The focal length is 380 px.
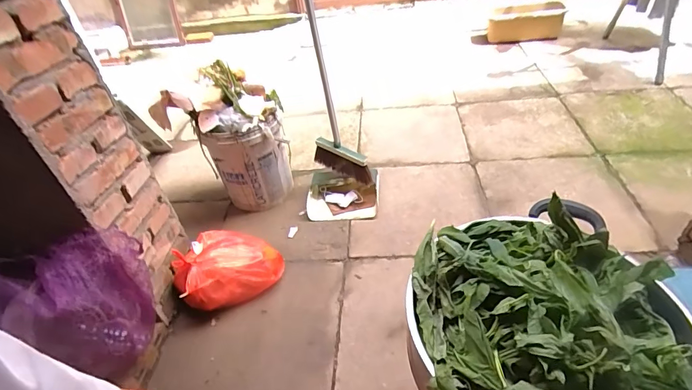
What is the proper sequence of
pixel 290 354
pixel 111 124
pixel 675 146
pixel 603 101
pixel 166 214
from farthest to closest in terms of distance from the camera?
pixel 603 101
pixel 675 146
pixel 166 214
pixel 290 354
pixel 111 124

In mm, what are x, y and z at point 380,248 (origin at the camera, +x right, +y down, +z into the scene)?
(116, 182, 1287)

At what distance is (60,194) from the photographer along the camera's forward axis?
0.82 meters

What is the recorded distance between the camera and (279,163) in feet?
4.65

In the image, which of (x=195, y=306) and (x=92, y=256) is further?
(x=195, y=306)

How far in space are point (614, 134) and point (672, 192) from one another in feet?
1.27

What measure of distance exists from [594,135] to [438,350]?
165.7 cm

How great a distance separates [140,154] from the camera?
1.03m

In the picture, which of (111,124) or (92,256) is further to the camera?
(111,124)

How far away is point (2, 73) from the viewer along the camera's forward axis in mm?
682

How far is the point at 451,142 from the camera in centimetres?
178.5

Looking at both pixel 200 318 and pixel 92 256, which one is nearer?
pixel 92 256

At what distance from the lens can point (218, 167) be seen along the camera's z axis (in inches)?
57.00

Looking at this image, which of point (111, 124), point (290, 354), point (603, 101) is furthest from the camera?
point (603, 101)

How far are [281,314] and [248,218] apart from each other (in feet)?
1.73

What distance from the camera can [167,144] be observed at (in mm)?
1944

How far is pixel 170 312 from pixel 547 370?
1086 millimetres

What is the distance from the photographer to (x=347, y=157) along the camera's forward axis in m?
1.39

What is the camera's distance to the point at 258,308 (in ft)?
3.87

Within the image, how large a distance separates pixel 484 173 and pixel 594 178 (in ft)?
1.33

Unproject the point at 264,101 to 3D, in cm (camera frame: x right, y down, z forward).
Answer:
(-29.3, -33.5, 136.2)

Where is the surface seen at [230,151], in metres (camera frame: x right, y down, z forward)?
(-0.408, -0.154, 1.338)

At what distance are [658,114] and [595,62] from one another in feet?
1.98
